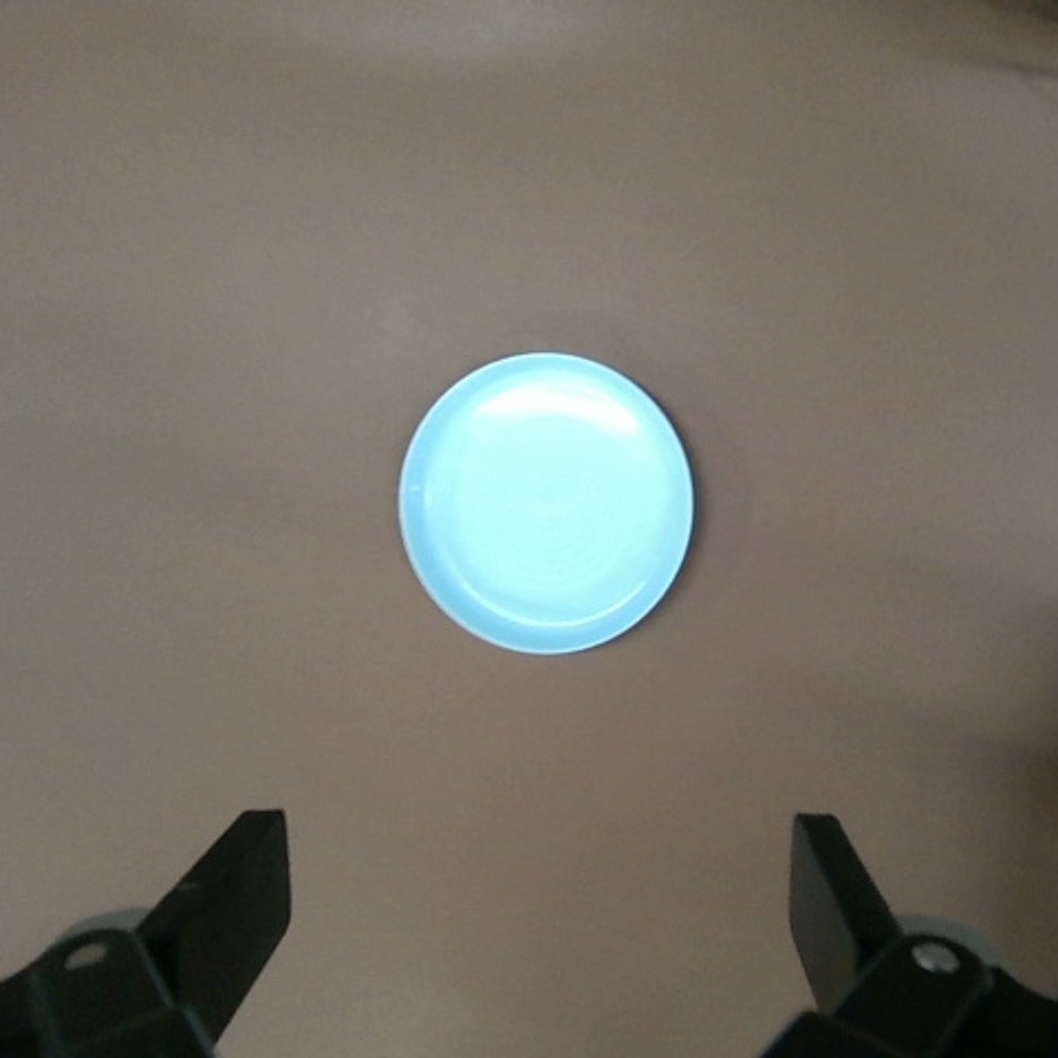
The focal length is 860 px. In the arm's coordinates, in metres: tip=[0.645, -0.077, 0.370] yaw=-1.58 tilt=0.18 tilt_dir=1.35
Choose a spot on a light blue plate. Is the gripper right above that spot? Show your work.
Light blue plate: at (545, 479)
Going straight down, the gripper lands at: (684, 605)
Offset right in the image ≈ -0.085 m
Offset up in the image ≈ 0.081 m
Image right, in the arm's axes = (cos(yaw), sin(yaw)) = (cos(-1.58), sin(-1.58)) = (-0.009, -1.000)
Image up, in the arm's axes = (-sin(yaw), cos(yaw)) = (1.000, -0.009)
Move = offset right × image right + offset up × image up = -0.085 × (-0.009, -1.000) + 0.081 × (1.000, -0.009) = (0.082, 0.084) m
Target = tip + move = (0.645, -0.077) + (0.082, 0.084) = (0.727, 0.007) m
Distance to move = √(0.082² + 0.084²) = 0.117 m
Lined up (within 0.02 m)? 0.117 ≥ 0.02, so no
